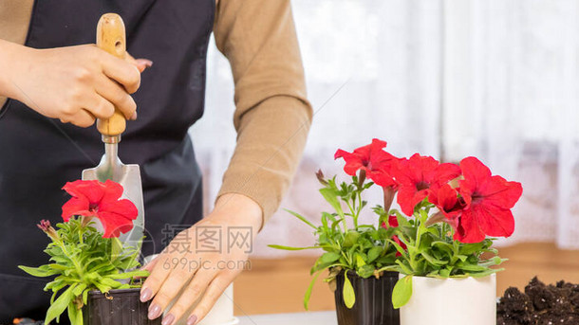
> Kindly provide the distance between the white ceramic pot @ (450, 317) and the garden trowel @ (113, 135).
~42cm
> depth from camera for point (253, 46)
~162cm
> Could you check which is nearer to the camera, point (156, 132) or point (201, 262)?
Point (201, 262)
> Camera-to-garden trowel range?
~130cm
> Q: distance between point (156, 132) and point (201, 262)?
~31cm
